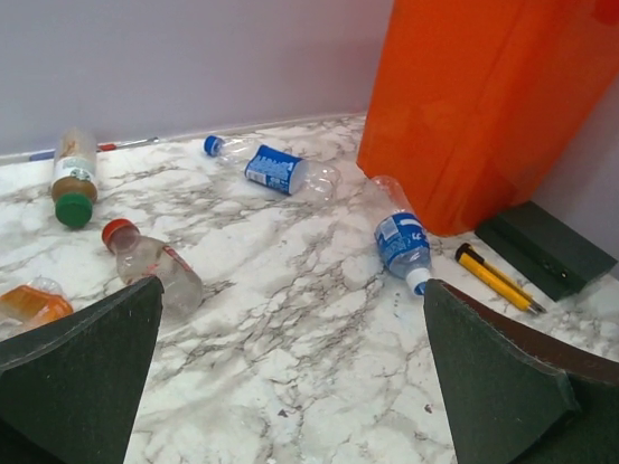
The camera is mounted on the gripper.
**Question:** Along the viewing direction, how far away is the spot at (125, 224)? Use centimetres.
**Answer:** 51.3

**Question:** please estimate depth for the spot at (343, 328)
Use centimetres.
**Answer:** 50.9

**Question:** Kindly provide the distance between the spot at (369, 168) and the spot at (284, 111). Use centimetres.
**Answer:** 22.5

**Question:** the camera and the spot at (284, 111) more than 200 centimeters apart? Yes or no?
**Answer:** No.

**Question:** So how far away from us is the spot at (449, 444) in this picture? Use centimetres.
**Answer:** 42.6

